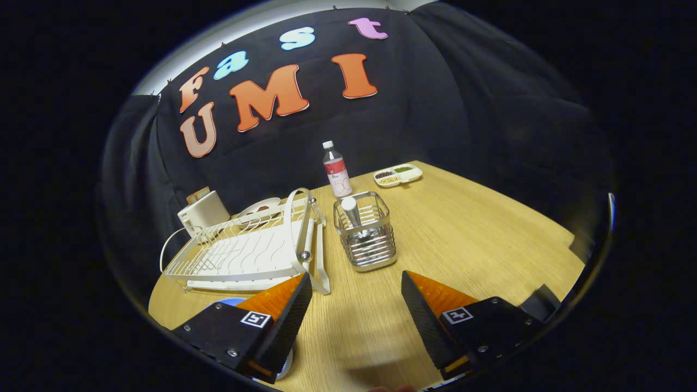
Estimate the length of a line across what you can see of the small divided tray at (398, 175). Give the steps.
Physical size ≈ 15.9 cm
Edges: (374, 181), (421, 169)
Size in pixels = √((421 − 374)² + (181 − 169)²) = 49 px
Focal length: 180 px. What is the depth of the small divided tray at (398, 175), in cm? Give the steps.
Depth = focal length × physical size ÷ size in pixels = 180 × 15.9 ÷ 49 = 58.4 cm
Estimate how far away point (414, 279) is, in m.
0.119
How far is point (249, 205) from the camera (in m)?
0.807
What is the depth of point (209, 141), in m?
0.623
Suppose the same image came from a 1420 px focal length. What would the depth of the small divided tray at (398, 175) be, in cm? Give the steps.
Depth = focal length × physical size ÷ size in pixels = 1420 × 15.9 ÷ 49 = 460.8 cm
